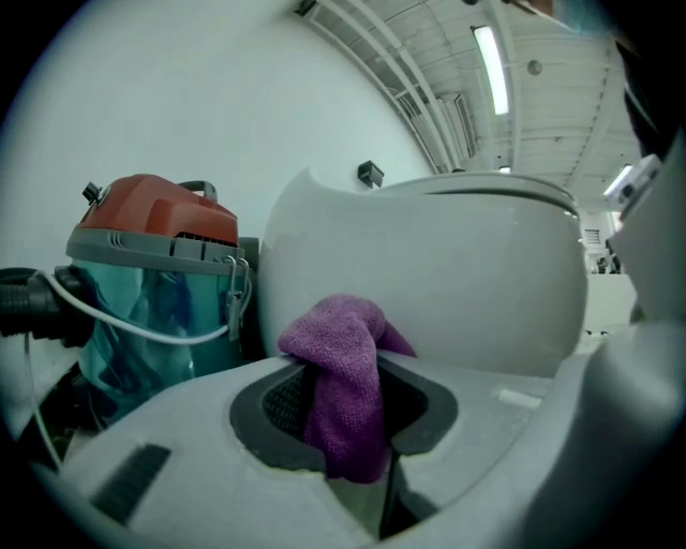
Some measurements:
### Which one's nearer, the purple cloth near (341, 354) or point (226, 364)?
purple cloth near (341, 354)

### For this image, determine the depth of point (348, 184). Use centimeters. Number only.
92.4

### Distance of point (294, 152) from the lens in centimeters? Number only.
64.5

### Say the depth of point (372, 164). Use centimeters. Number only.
93.6

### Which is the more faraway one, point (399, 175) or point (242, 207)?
point (399, 175)

